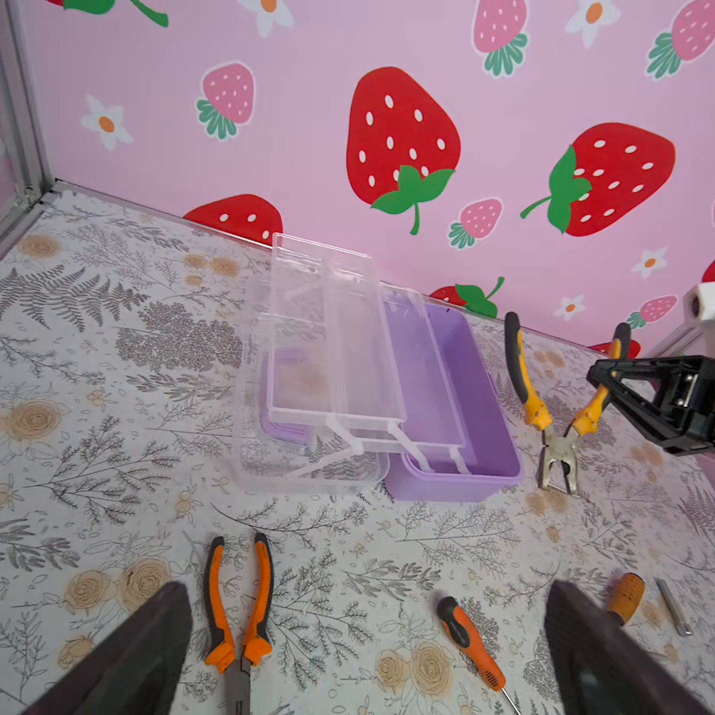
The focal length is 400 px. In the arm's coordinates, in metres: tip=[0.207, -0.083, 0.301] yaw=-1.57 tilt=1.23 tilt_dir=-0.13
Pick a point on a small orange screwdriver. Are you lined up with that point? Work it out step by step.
Small orange screwdriver: pixel (471, 639)
Going straight down, the gripper lands: below the picture
Offset right in the picture ≈ 0.210 m
Offset up in the picture ≈ 0.055 m
Picture right, in the arm's axes = (cos(yaw), sin(yaw)) = (cos(-1.57), sin(-1.57)) = (0.001, -1.000)
Picture up, in the arm's axes = (-sin(yaw), cos(yaw)) = (1.000, 0.001)
Move = offset right × picture right + offset up × picture up = 0.210 × (0.001, -1.000) + 0.055 × (1.000, 0.001) = (0.055, -0.210) m
Target = tip + move = (0.207, -0.083) + (0.055, -0.210) = (0.262, -0.293) m
Length of the move = √(0.055² + (-0.210)²) = 0.217 m
Lined up (within 0.02 m)? 0.217 ≥ 0.02, so no
